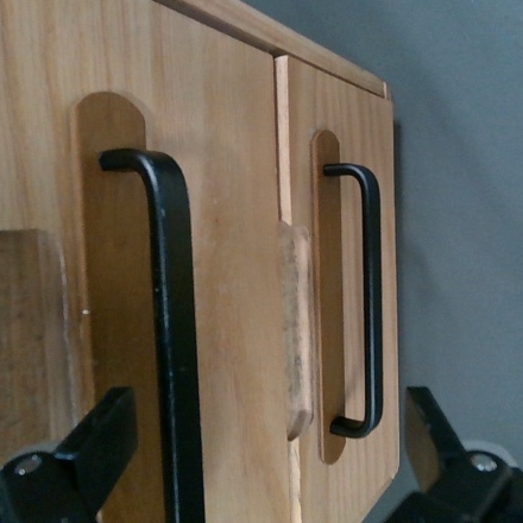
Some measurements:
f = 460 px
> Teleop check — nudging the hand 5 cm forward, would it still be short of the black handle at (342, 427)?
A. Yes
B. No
A
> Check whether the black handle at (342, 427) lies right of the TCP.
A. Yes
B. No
A
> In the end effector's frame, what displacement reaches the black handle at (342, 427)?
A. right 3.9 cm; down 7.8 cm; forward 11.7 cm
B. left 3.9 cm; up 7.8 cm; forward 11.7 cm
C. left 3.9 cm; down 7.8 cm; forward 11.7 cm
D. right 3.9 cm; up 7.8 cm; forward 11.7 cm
A
